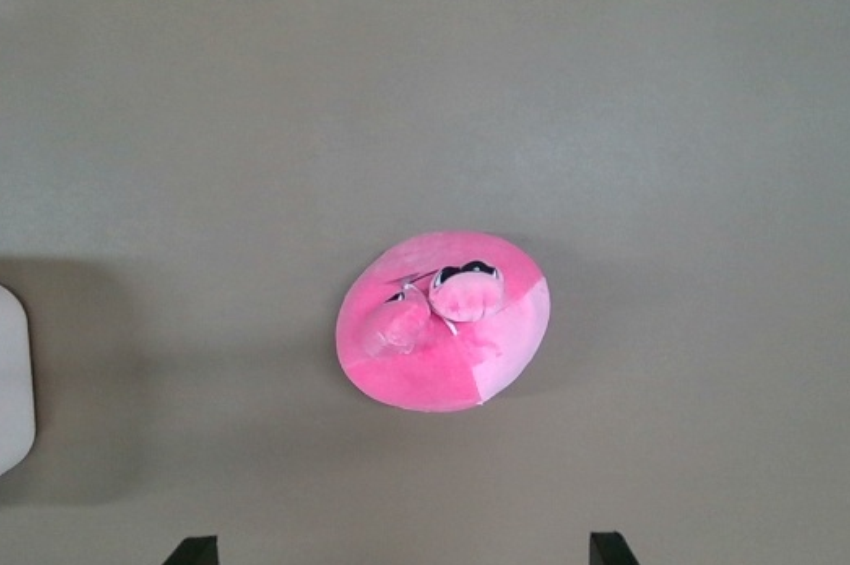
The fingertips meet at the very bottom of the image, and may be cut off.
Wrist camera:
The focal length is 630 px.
[request] You're looking through the wrist camera. How would you move to aim straight at the plush?
[reply] 0.009 metres to the right, 0.020 metres up
[request] what's the forward distance to the plush from the fingertips along the tool axis
[reply] 0.308 metres
